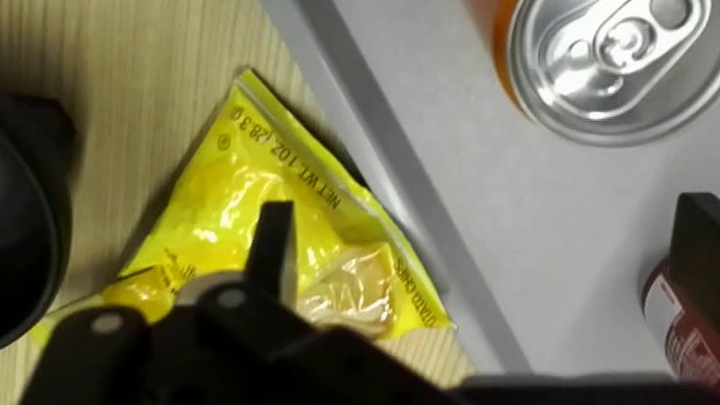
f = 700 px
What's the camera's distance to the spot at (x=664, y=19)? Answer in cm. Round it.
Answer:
The camera is 15cm from the spot at (x=664, y=19).
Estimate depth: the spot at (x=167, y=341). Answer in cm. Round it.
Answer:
The camera is 11cm from the spot at (x=167, y=341).
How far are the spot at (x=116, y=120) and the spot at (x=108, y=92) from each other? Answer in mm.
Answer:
I'd say 12mm.
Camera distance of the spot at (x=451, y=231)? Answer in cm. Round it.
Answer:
About 30cm.
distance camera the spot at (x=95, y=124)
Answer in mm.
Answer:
The camera is 283mm from the spot at (x=95, y=124).
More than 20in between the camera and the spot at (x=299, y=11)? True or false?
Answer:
false
